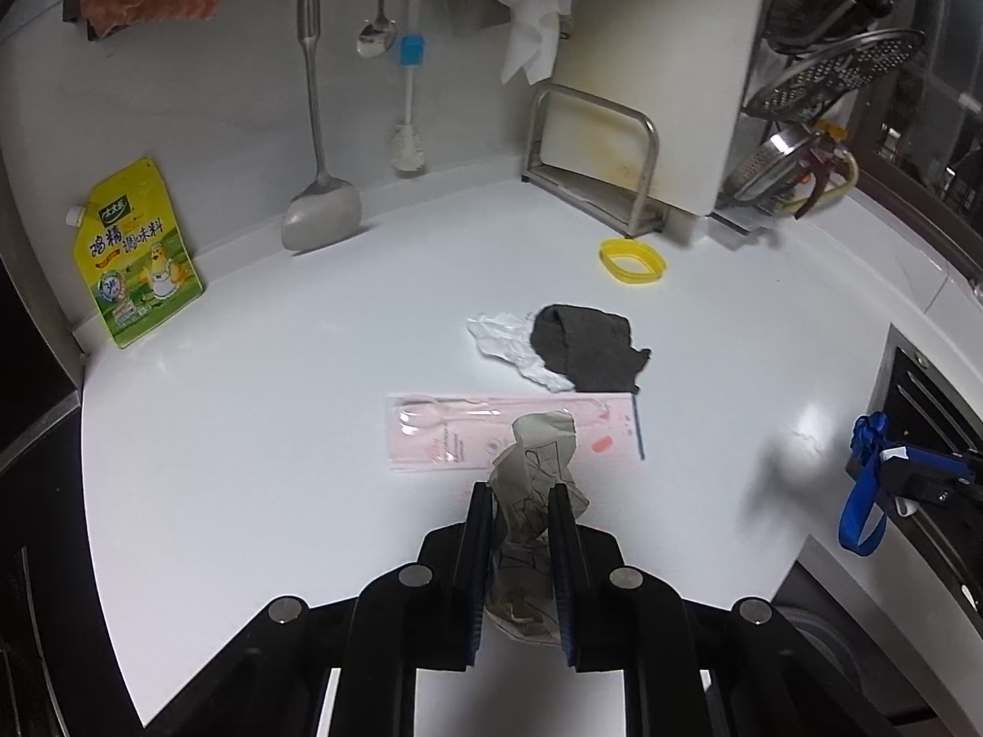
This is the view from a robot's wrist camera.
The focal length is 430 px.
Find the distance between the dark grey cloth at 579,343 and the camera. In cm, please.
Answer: About 32.5 centimeters.
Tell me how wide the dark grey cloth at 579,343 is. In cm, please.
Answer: About 9.6 centimeters.
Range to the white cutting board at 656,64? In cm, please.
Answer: About 37.0 centimeters.
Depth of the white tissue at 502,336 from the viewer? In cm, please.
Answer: About 36.0 centimeters.
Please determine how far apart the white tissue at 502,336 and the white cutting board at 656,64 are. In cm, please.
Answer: About 37.6 centimeters.
